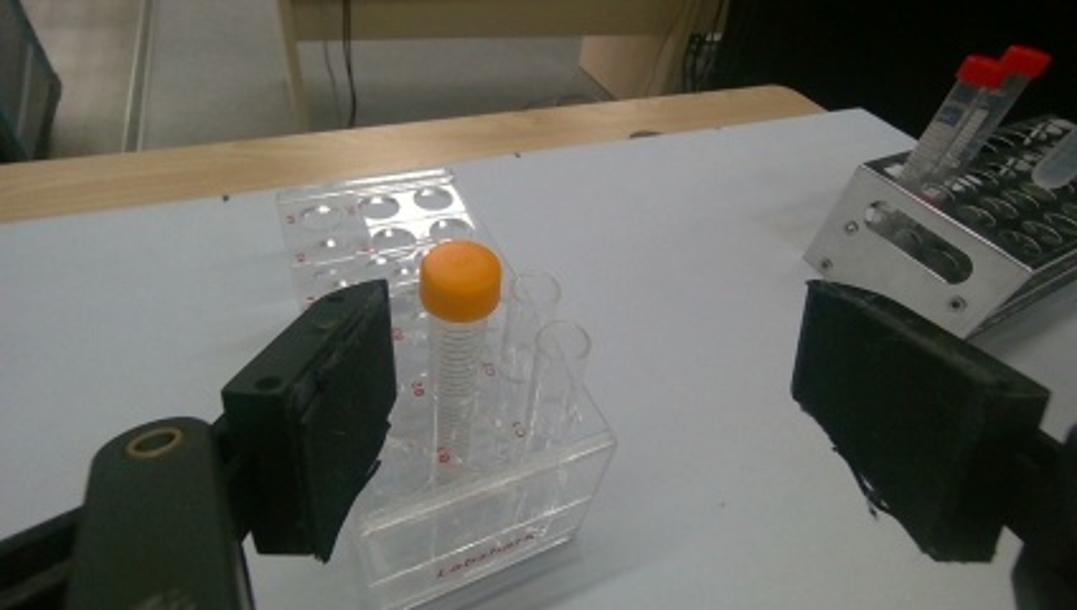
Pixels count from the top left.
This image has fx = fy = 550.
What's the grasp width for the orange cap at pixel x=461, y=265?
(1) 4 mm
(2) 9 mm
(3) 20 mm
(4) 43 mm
3
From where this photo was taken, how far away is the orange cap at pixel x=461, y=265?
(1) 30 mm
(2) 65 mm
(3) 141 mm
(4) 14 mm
3
